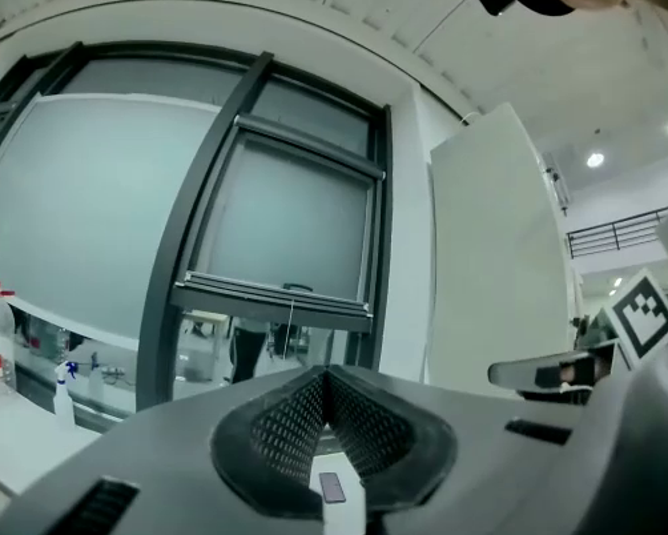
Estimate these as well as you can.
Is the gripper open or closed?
Closed
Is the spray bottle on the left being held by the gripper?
No, it isn't
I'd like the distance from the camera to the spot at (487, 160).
22.2 inches
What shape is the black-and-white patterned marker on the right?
Square
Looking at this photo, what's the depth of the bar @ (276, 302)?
30.0 inches
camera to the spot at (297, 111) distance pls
43.7 inches
